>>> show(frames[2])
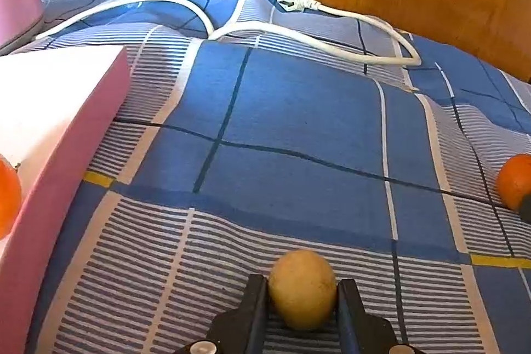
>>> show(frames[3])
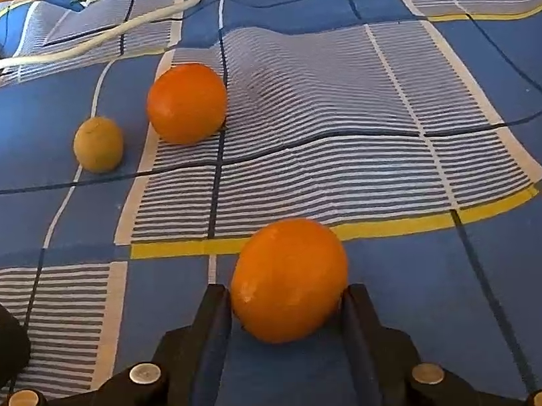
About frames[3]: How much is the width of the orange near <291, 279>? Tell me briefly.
Just about 31 millimetres.

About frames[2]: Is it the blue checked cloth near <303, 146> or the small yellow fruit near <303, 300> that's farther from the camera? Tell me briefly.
the blue checked cloth

